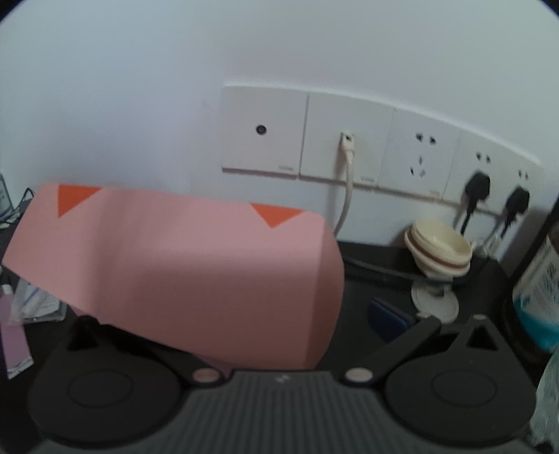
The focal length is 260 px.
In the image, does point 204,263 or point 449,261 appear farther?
point 449,261

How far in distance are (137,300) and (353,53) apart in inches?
9.96

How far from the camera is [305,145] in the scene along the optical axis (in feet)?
0.81

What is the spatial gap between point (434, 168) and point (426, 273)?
0.11 metres

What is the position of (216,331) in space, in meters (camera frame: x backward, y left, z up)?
(-0.069, 0.018, -0.027)

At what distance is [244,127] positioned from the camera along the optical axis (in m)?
0.24

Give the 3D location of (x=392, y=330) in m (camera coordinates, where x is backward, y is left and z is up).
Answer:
(-0.095, -0.046, -0.038)

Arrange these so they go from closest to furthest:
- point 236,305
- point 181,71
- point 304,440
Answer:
point 304,440 < point 236,305 < point 181,71

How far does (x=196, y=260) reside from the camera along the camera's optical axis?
0.07m

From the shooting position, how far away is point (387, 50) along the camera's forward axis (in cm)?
18.3

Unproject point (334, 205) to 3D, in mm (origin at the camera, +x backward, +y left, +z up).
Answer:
(-285, -60, 37)

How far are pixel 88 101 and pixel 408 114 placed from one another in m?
0.38

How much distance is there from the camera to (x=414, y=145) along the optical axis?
0.752 feet

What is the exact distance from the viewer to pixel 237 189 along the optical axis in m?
0.28

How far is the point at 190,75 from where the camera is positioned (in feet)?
0.70

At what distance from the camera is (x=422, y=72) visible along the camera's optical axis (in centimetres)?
18.9

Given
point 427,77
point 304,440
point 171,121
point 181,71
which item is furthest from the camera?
point 171,121

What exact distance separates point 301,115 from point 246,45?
0.09 m

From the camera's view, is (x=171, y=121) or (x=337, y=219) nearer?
(x=171, y=121)

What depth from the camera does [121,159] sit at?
0.27 meters

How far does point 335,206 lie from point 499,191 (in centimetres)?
22.1

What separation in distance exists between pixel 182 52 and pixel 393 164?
0.819ft

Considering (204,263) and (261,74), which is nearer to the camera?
(204,263)
